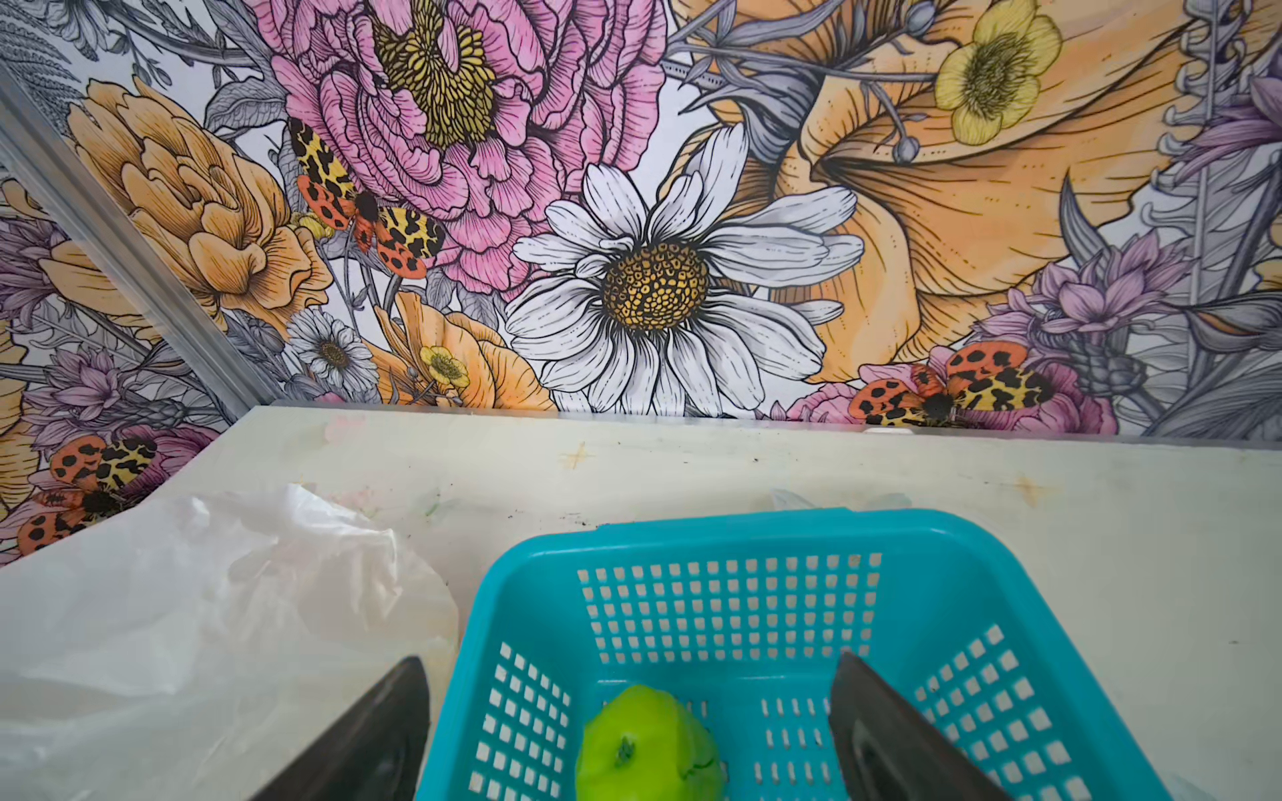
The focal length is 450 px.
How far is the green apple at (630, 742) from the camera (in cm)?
22.8
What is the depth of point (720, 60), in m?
0.29
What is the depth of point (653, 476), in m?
0.42
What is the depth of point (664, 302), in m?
0.42
